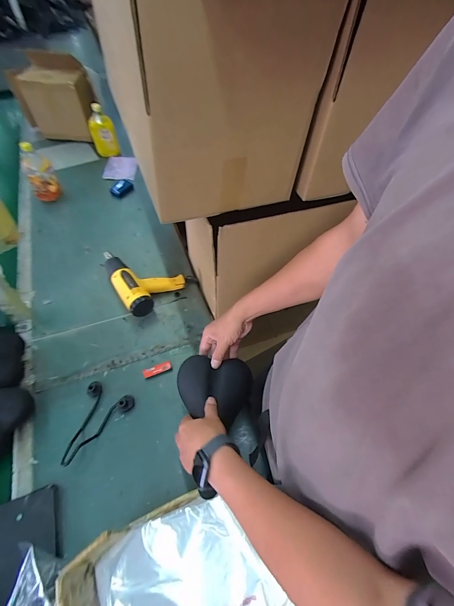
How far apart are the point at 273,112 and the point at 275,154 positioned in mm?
82

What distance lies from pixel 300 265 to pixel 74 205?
102.9 centimetres

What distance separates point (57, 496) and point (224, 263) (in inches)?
24.07

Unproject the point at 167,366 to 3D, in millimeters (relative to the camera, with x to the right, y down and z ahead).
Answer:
(-158, 168, 761)

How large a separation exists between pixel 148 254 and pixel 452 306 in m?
0.920

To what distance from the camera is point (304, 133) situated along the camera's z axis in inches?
21.86

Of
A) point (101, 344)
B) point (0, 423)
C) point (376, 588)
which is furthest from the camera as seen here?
point (101, 344)

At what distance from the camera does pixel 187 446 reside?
0.462 metres

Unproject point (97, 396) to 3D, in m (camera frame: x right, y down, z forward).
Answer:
(-0.320, 0.231, 0.711)

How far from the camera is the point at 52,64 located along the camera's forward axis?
4.420ft

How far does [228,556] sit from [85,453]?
1.198 feet

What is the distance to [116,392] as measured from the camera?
0.724m

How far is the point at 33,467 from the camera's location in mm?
623

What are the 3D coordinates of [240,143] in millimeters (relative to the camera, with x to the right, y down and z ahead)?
(23, -289, 529)

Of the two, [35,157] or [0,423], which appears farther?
[35,157]

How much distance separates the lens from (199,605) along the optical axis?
0.470m

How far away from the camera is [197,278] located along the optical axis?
95.8cm

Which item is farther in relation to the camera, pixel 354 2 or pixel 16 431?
pixel 16 431

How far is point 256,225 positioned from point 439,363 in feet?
1.655

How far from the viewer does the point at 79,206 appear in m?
1.142

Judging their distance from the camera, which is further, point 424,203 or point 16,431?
point 16,431

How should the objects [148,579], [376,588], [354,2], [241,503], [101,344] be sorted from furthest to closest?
[101,344] > [148,579] > [354,2] > [241,503] > [376,588]

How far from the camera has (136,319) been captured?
853mm
